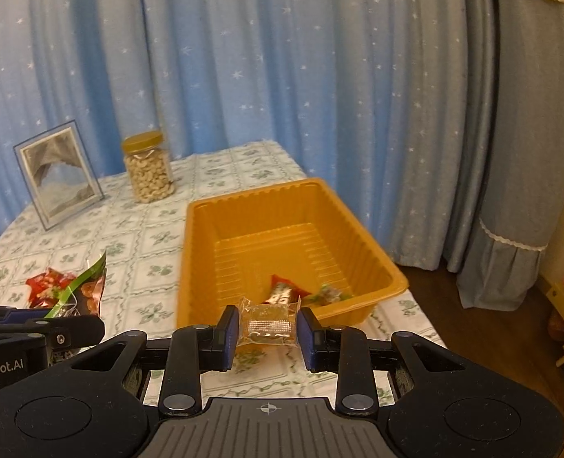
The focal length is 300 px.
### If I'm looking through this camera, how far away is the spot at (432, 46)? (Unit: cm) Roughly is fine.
91 centimeters

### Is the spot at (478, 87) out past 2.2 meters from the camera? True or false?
false

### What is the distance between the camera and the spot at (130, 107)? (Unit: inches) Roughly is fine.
30 inches

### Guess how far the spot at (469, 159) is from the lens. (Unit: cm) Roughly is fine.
110 centimeters

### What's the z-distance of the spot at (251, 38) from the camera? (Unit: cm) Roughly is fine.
75 centimeters

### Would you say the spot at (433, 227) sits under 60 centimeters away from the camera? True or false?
false

